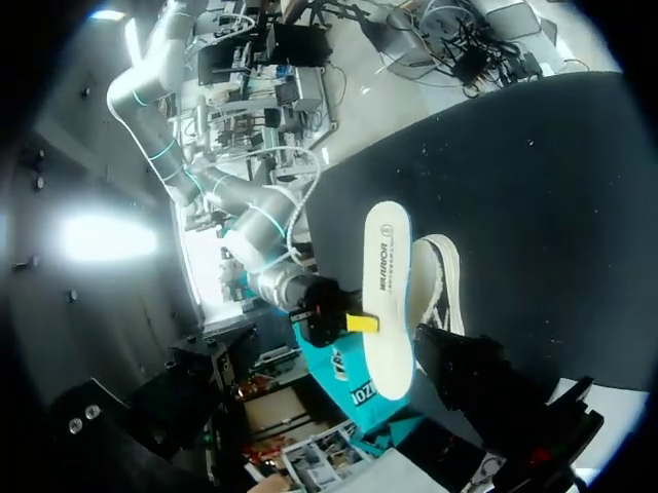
est. distance the surface at x=442, y=347 to the surface at x=376, y=371: 0.217 m.
depth diff the surface at x=319, y=292 - the surface at x=376, y=371: 0.065 m.
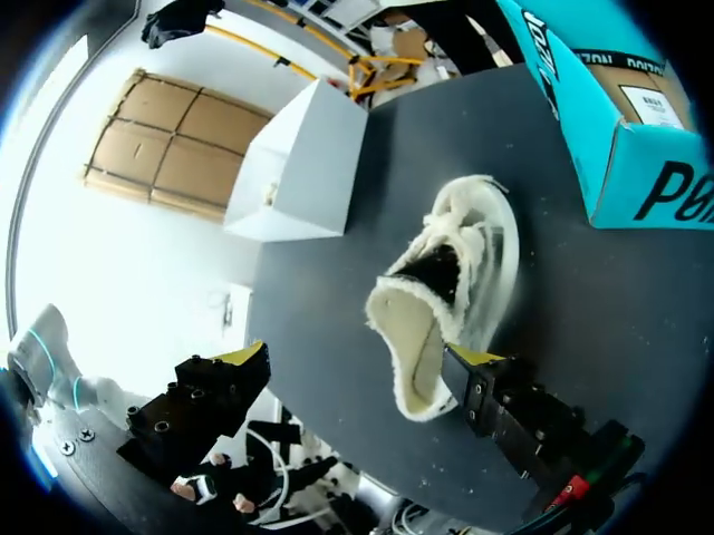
est. distance the surface at x=198, y=195 to the surface at x=484, y=120: 1.356 m.
depth diff the surface at x=221, y=274 - the surface at x=494, y=340: 1.098 m.
